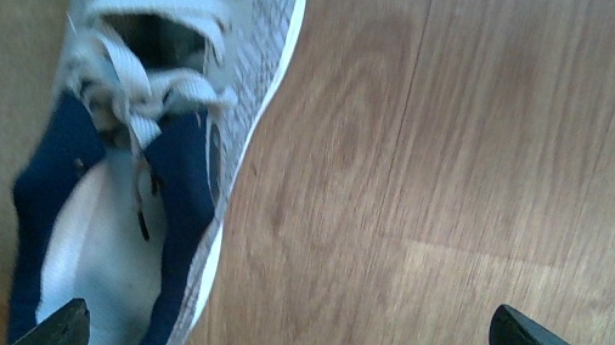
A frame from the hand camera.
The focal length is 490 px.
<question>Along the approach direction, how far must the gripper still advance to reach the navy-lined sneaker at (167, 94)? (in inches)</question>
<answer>2.4 inches from the fingertips.</answer>
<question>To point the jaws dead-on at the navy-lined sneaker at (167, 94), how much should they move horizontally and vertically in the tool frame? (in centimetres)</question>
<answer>Move the gripper 3.2 centimetres left and 2.8 centimetres up.</answer>
